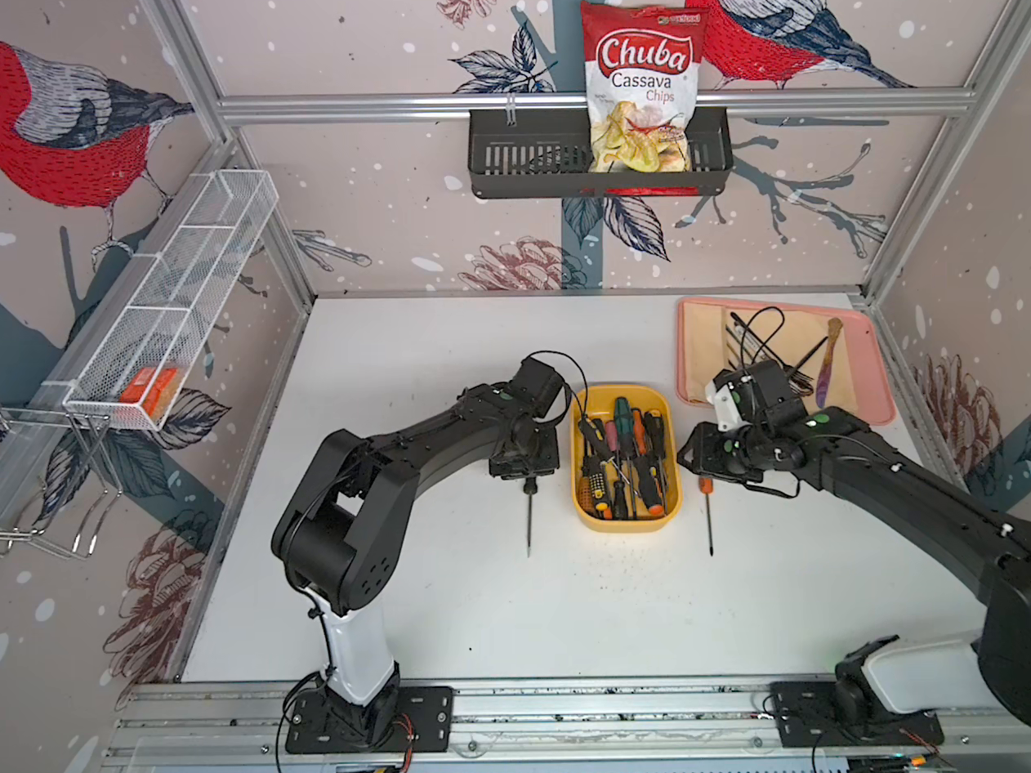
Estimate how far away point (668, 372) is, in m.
1.101
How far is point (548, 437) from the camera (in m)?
0.864
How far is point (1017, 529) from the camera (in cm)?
46.7
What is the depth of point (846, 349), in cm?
112.6
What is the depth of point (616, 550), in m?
0.893
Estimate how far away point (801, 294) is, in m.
1.242
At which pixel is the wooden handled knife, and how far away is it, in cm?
(836, 323), 116.4 cm
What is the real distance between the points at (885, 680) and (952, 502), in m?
0.253
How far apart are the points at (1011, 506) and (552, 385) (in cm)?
74.2
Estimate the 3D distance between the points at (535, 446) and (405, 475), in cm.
31.8
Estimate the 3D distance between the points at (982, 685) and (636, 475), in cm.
51.6
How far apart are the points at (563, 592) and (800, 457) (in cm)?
41.4
